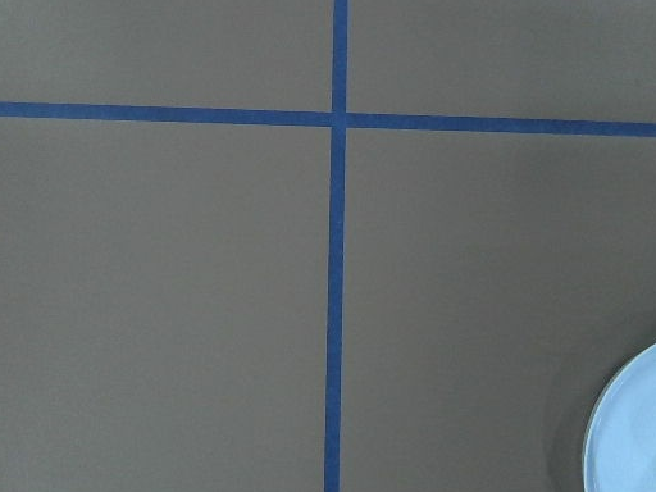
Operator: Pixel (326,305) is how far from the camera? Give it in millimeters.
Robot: Roughly 396 mm from the viewpoint.
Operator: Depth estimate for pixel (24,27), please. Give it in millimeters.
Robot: Somewhere near 389 mm.
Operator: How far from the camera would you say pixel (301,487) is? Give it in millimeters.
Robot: The camera is 392 mm from pixel (301,487).
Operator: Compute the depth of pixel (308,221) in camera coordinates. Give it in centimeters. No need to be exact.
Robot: It's 40 cm away.
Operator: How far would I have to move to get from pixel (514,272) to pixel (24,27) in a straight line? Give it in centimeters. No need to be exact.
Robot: The distance is about 37 cm.
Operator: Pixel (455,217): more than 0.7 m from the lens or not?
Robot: no
